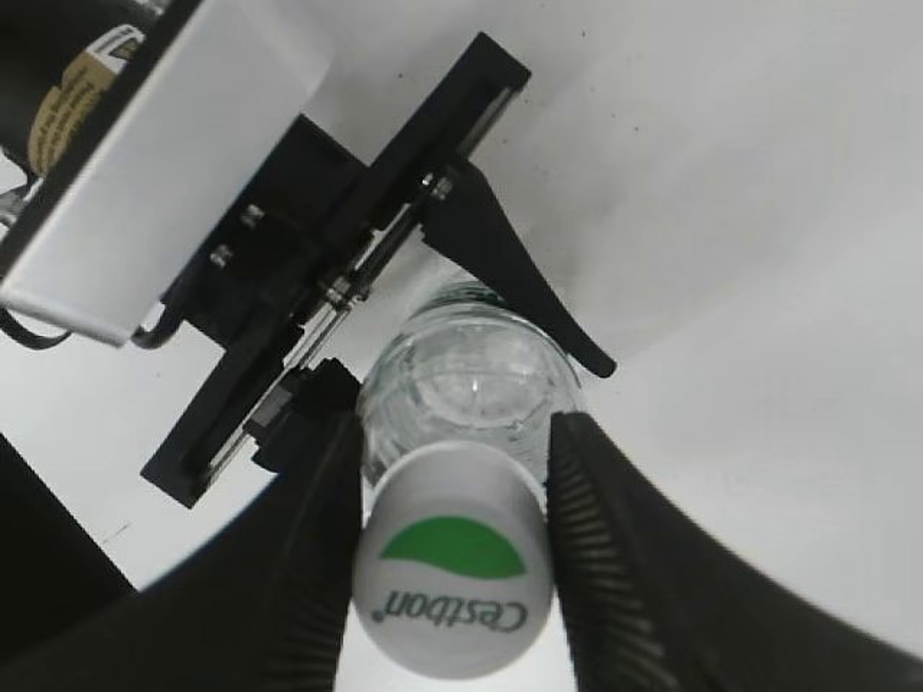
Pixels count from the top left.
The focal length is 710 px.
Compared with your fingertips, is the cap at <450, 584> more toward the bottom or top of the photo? The cap at <450, 584> is closer to the bottom edge than the fingertips.
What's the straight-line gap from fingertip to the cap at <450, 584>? I'd put it at 0.8 inches.
